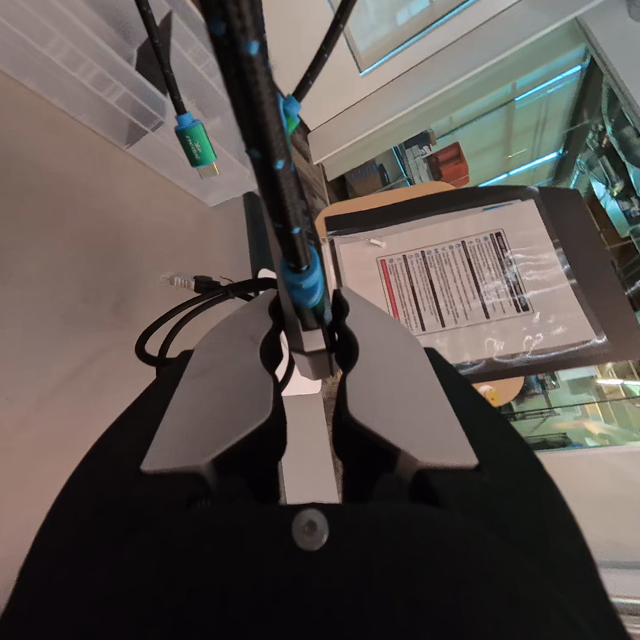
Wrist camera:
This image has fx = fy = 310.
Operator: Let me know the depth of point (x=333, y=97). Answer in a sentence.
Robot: I'd say 3.070 metres.
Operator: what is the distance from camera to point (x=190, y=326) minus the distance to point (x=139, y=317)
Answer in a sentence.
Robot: It's 0.058 metres farther away.
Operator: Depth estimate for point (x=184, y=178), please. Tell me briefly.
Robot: Depth: 0.420 metres.
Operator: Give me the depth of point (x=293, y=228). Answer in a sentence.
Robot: It's about 0.072 metres away.
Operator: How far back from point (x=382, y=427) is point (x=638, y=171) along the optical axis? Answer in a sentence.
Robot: The gap is 2.779 metres.
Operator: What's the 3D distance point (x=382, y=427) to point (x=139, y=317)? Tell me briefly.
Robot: Around 0.333 metres.
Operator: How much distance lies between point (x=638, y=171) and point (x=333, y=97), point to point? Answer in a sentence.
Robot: I get 2.903 metres.
